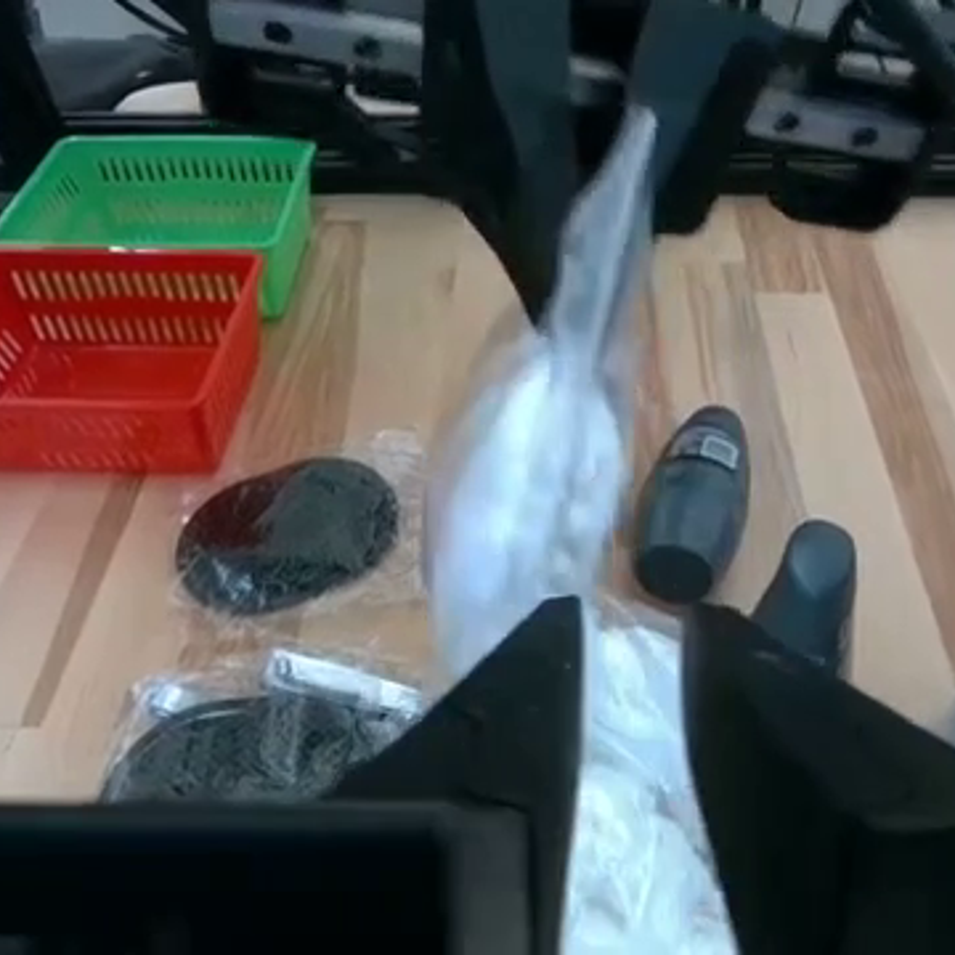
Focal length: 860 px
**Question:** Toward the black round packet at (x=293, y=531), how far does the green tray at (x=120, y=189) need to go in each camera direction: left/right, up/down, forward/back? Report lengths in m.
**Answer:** right: 0.146 meters, down: 0.199 meters, back: 0.136 meters

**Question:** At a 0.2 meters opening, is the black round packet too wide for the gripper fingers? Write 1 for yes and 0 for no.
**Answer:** 0

